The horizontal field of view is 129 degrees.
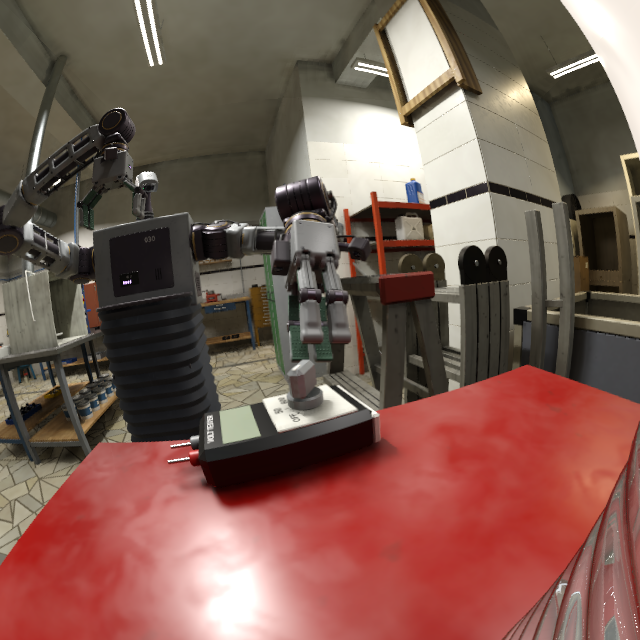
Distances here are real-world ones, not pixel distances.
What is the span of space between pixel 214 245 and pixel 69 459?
2115mm

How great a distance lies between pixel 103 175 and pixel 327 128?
9.208 feet

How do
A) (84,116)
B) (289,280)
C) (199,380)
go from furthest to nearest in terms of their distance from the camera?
(84,116), (199,380), (289,280)

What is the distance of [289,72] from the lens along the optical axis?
2.547 meters

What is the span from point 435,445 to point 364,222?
285.7 centimetres

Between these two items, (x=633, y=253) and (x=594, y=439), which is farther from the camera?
(x=633, y=253)

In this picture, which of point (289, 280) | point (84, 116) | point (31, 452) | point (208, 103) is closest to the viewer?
point (289, 280)

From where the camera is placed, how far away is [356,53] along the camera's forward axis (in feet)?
6.391

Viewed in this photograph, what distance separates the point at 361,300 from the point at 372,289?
1.042 feet

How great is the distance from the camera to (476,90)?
0.899 metres

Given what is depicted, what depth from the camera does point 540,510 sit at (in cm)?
8.2

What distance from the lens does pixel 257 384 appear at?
293.8 centimetres

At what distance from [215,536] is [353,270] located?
2.732 meters

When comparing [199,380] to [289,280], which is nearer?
[289,280]

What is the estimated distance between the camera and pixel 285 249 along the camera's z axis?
346 mm

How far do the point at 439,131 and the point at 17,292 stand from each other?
2.863 metres

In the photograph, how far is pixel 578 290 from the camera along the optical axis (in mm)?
2100

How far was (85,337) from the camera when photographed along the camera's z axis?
1650 mm

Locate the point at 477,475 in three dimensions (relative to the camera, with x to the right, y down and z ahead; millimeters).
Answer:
(86, 84, 122)

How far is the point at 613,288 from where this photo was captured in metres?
2.305

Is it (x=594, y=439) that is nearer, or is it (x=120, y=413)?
(x=594, y=439)

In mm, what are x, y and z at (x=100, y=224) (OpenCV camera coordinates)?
(-4131, -1797, 4012)

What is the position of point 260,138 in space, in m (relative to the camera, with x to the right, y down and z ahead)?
(-1.060, -3.233, 4.269)
